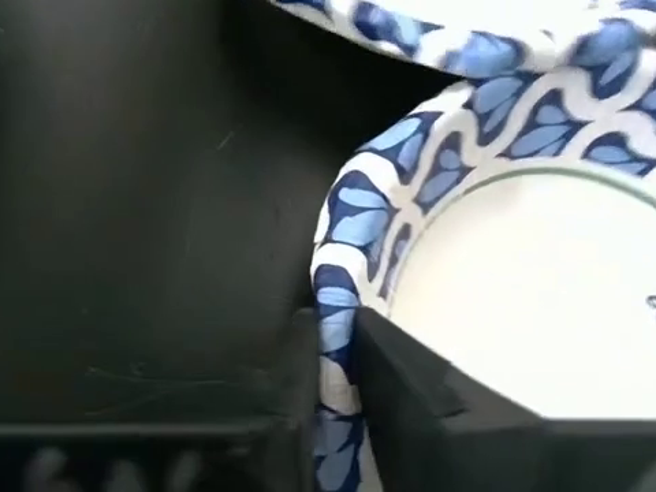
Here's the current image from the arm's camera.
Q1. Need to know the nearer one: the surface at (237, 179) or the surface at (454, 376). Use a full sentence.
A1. Comparing the surface at (237, 179) and the surface at (454, 376), the smaller distance from the camera belongs to the surface at (454, 376).

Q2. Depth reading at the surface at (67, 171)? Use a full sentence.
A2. The surface at (67, 171) has a depth from the camera of 0.149 metres.

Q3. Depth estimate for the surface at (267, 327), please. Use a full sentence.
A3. The camera's distance to the surface at (267, 327) comes out to 0.146 metres.

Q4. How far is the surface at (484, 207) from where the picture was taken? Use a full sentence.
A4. The camera's distance to the surface at (484, 207) comes out to 0.147 metres.

